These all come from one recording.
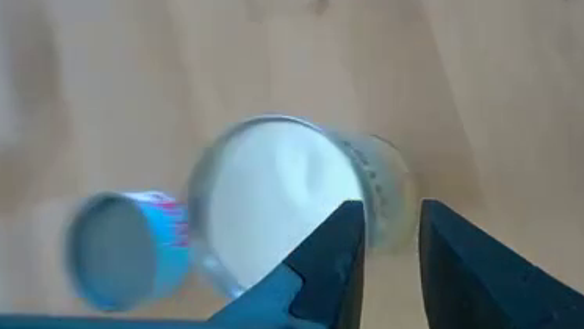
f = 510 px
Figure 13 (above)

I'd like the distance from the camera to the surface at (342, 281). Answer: I'd say 6.9 cm.
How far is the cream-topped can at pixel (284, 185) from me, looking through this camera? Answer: It's roughly 17.4 cm from the lens.
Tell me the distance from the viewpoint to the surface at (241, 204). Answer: Somewhere near 18.1 cm.
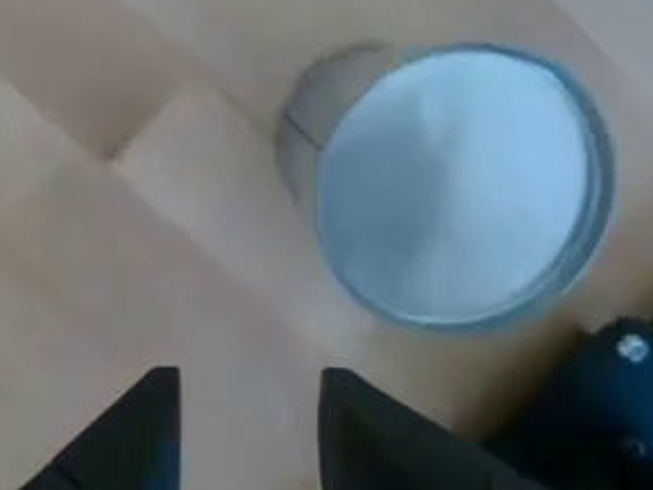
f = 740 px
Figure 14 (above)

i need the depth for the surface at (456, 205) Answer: Depth: 17.1 cm.
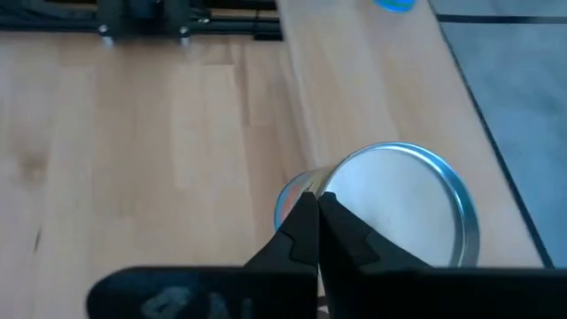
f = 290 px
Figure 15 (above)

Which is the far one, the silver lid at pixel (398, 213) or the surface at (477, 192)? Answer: The surface at (477, 192) is the farther one.
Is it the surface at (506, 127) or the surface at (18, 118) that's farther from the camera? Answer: The farther one is the surface at (506, 127).
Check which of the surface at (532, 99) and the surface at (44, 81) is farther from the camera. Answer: That's the surface at (532, 99).
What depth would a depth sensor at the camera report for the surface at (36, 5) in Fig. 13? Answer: The surface at (36, 5) in Fig. 13 sits about 36.3 cm away.
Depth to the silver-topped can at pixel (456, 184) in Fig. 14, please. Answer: Somewhere near 17.0 cm.
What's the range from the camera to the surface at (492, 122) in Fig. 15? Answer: The depth is 164.5 cm.
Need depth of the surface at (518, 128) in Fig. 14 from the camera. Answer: Depth: 16.9 cm.
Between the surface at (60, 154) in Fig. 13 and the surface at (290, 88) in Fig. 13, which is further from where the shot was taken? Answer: The surface at (60, 154) in Fig. 13 sits farther back.
